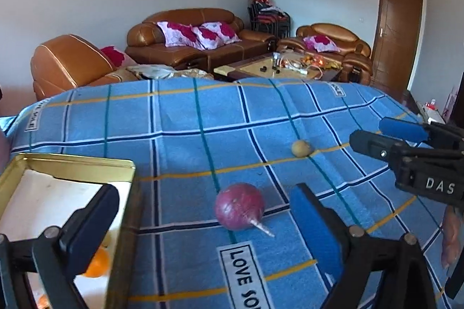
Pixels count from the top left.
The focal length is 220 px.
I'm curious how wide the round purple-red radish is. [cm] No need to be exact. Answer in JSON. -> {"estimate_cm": 5}
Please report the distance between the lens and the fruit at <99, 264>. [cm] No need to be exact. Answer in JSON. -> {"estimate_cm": 15}
